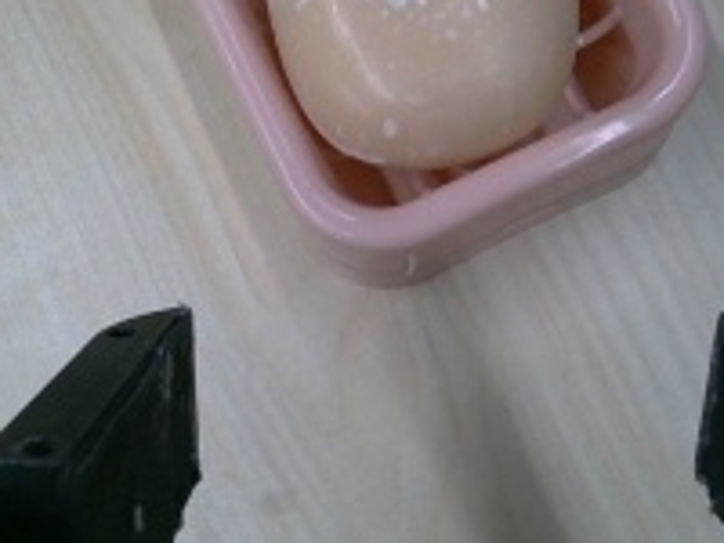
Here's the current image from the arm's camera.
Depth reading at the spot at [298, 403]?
0.171 metres
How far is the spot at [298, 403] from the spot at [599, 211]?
0.078 metres
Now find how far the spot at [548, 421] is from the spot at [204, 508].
0.077 metres
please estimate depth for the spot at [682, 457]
0.163 metres
